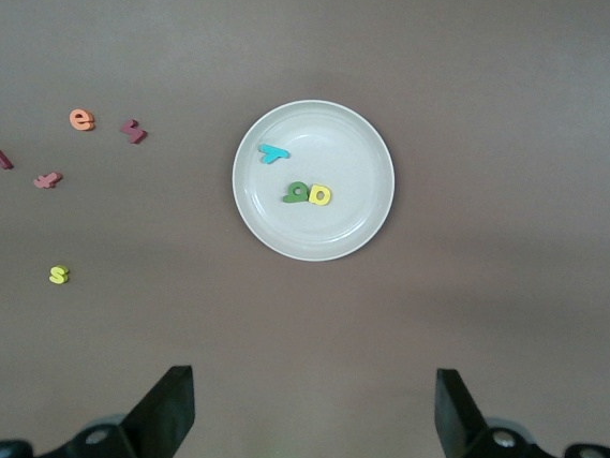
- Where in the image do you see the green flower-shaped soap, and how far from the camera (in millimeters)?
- no green flower-shaped soap in view
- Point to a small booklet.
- not in frame
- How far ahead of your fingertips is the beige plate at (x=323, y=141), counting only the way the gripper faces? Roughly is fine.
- roughly 371 mm
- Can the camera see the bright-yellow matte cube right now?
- no
